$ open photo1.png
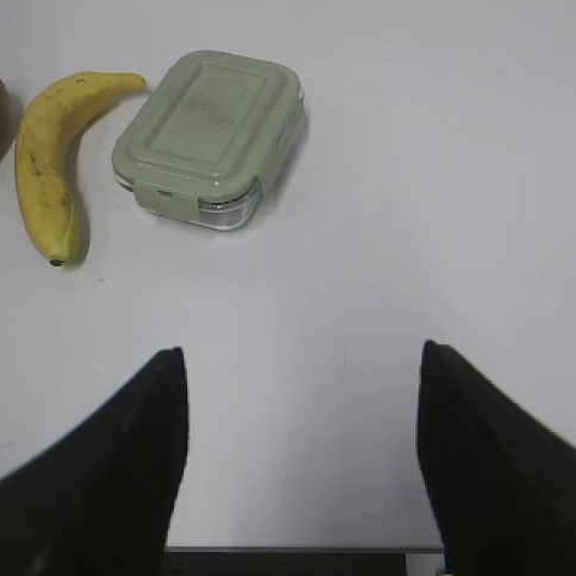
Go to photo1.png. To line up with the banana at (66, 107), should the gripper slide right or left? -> left
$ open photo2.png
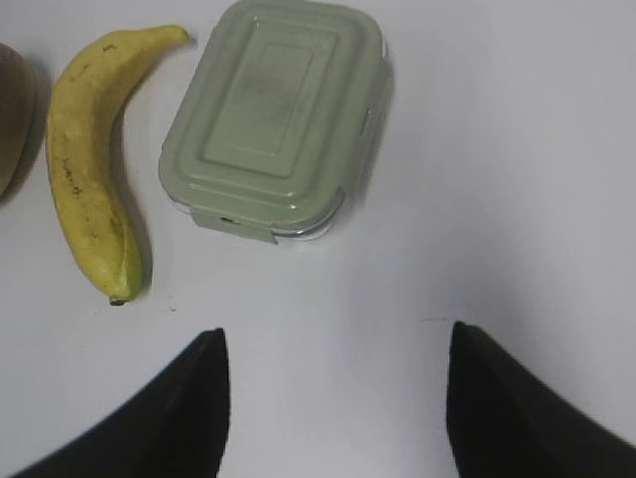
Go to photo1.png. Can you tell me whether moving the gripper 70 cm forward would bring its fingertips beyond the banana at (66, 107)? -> yes
